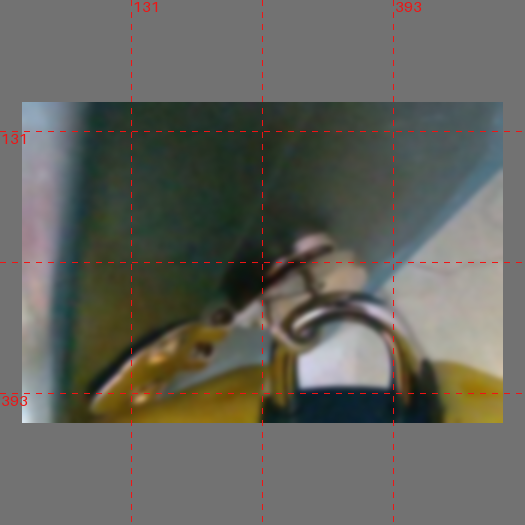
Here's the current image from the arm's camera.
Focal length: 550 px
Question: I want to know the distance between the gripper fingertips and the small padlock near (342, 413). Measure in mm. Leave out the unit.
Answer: 11

